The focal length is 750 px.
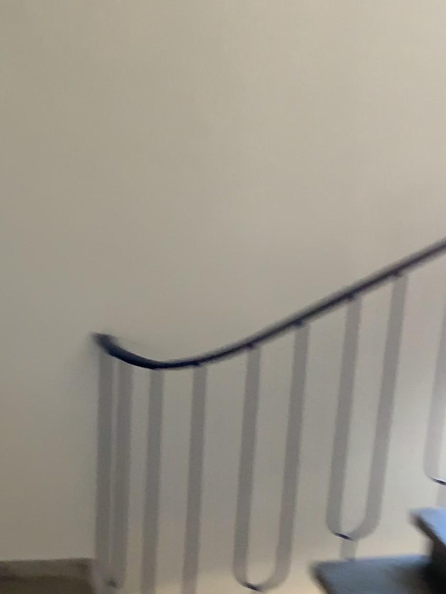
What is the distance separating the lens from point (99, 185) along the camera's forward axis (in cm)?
237

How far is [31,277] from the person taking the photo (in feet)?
7.91

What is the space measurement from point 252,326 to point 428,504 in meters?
0.99

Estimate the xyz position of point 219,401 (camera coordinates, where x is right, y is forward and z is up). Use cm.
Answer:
(-1, 261, -36)

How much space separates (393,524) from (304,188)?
1305mm

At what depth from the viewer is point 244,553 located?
2.77m

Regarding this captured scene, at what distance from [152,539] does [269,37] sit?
1762 mm

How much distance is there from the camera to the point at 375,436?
2.58 m

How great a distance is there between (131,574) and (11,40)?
1.86 m

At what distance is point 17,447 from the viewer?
8.34ft

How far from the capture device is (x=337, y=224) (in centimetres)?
252

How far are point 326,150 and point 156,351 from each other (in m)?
0.87

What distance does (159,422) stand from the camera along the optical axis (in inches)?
102

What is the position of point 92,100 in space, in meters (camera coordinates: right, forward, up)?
(-0.40, 2.31, 0.60)

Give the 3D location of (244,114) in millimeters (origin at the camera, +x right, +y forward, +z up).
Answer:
(68, 2389, 576)

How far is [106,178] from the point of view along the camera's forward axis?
2371mm

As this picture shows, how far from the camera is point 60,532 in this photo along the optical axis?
2.65m

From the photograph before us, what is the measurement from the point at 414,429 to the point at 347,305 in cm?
56

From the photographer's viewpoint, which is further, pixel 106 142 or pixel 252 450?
pixel 252 450
